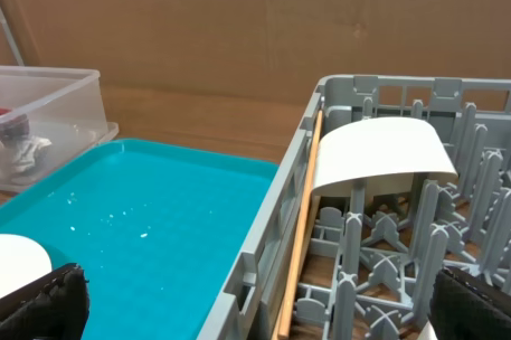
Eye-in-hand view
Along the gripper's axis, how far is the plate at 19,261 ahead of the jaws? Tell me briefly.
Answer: 186 mm in the pointing direction.
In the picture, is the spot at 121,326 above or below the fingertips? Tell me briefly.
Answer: In the picture, the spot at 121,326 is below the fingertips.
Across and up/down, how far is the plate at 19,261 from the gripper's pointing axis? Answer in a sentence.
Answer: Aligning the claw with the plate at 19,261 in the gripper's own frame takes 221 mm left and 158 mm down.
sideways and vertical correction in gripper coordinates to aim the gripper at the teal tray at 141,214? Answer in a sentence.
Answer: Move the gripper 131 mm left and 158 mm down.
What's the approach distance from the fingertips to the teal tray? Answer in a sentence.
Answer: That'd be 263 mm.
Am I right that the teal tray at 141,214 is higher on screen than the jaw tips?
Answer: Yes.
